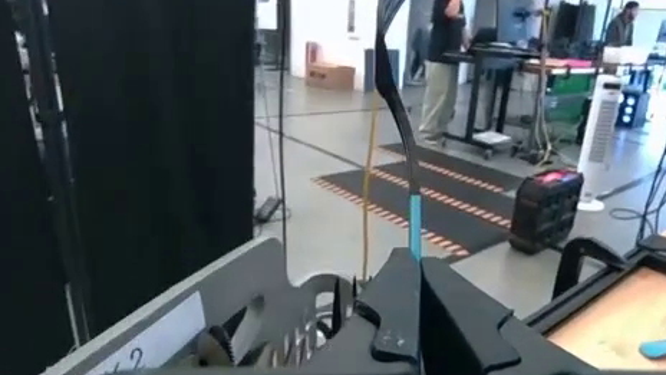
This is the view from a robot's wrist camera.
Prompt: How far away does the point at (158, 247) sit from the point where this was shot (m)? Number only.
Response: 1.22

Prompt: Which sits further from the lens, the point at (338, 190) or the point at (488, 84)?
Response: point at (488, 84)

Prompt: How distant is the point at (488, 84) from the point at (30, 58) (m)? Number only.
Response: 3.87

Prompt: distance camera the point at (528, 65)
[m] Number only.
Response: 3.91

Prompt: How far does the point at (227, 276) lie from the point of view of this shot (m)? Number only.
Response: 0.16

